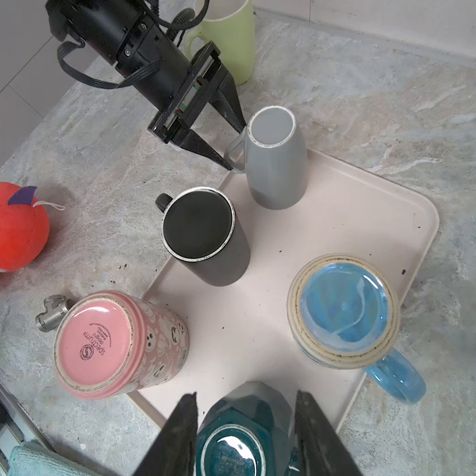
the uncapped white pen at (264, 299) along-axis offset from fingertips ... Not in view
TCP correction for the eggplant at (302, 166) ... Not found
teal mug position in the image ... (240, 433)
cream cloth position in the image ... No cream cloth visible
